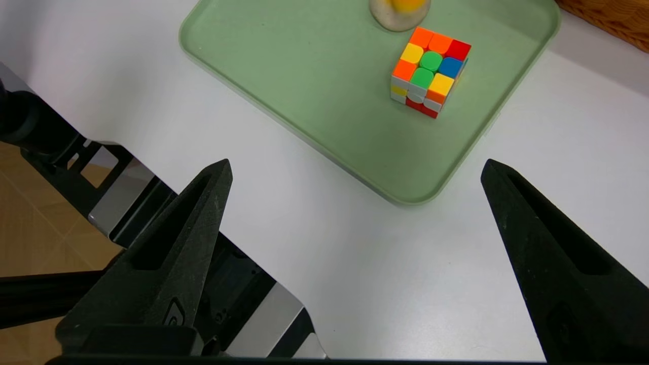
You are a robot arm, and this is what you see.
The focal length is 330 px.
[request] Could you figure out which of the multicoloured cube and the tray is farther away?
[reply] It would be the tray.
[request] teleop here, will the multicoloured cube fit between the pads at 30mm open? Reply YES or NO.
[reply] NO
